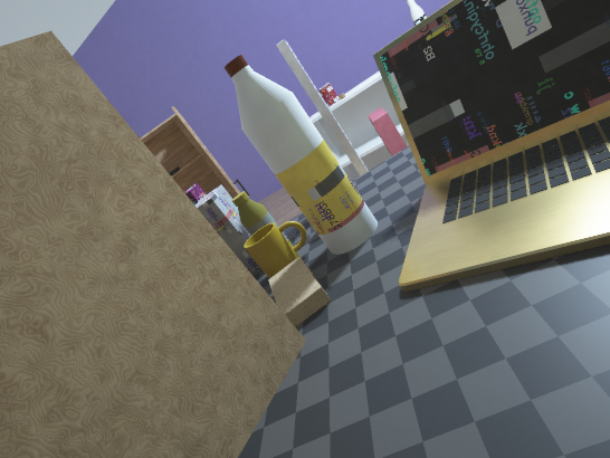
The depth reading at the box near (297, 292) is 52.1cm.
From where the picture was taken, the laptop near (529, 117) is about 50.1cm away.
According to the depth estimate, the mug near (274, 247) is 64.2cm from the camera.
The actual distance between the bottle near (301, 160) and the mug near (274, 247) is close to 17.0cm.
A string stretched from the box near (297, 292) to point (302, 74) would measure 147.1cm.
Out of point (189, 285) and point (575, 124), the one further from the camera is point (575, 124).
